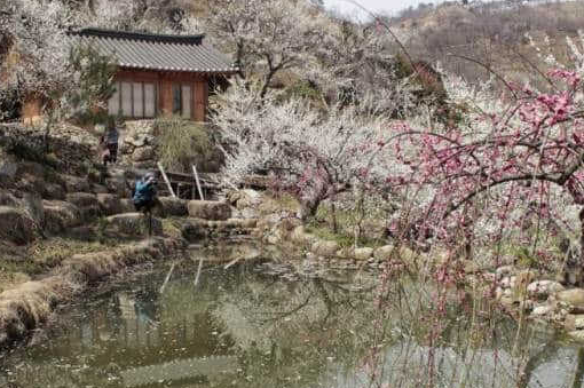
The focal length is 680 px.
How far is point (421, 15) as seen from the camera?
2159 inches

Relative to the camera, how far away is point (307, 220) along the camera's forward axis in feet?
52.5

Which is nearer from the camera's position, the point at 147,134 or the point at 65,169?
the point at 65,169

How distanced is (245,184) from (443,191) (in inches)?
644

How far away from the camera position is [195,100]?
80.6 ft

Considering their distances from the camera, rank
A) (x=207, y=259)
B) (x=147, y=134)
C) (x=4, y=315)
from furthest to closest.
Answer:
(x=147, y=134)
(x=207, y=259)
(x=4, y=315)

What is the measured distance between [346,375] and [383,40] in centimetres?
2615

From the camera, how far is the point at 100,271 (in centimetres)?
1167

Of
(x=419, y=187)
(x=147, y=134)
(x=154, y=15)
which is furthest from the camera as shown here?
(x=154, y=15)

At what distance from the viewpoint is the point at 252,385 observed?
6921 millimetres

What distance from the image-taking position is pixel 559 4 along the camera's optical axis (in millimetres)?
35968

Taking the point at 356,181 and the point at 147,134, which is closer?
the point at 356,181

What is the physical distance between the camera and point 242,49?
25760 millimetres

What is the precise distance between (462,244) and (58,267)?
930 centimetres

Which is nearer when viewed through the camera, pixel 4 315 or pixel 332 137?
pixel 4 315

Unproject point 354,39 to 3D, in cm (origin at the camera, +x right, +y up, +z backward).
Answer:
(288, 711, -3127)

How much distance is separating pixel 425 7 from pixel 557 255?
193 ft

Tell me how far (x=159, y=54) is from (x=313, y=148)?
1108 cm

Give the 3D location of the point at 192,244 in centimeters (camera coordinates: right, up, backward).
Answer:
(-232, -118, -1595)

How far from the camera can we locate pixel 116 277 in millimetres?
11883

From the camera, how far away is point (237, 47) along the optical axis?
2594cm

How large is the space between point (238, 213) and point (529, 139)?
15157mm

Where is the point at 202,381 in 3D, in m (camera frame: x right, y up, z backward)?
(-0.94, -1.96, -7.06)
